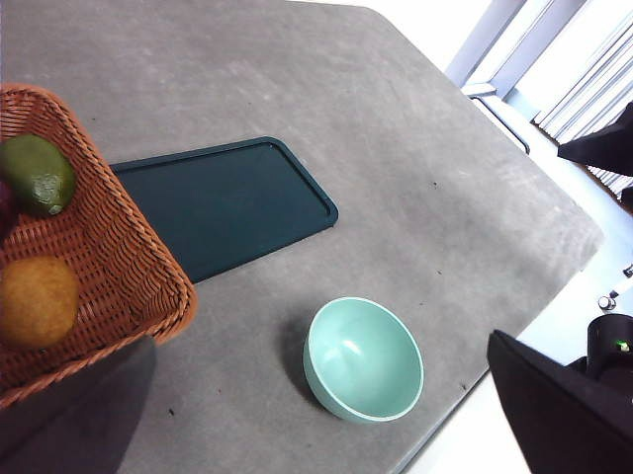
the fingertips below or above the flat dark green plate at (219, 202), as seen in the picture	below
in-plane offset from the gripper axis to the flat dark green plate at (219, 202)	left: 0.12 metres, down: 0.07 metres
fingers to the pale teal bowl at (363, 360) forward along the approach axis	0.28 metres
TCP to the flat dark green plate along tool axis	0.40 metres
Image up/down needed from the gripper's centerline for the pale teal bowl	down
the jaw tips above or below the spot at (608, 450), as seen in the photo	above
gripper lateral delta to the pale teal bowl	right: 0.04 metres
